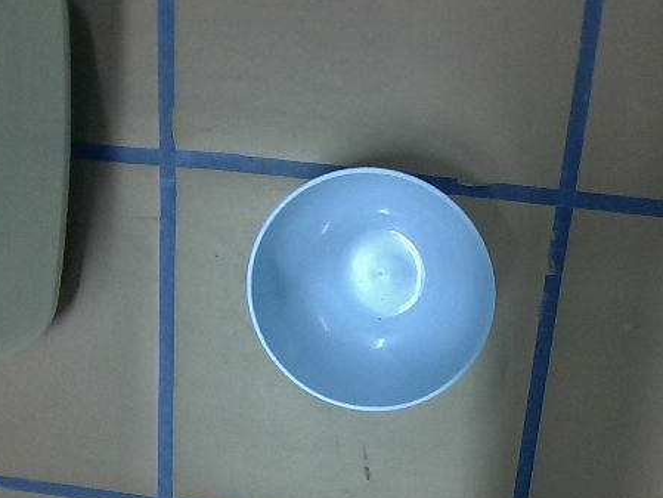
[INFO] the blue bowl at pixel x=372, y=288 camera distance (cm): 42.0
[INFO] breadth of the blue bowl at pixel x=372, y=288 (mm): 134
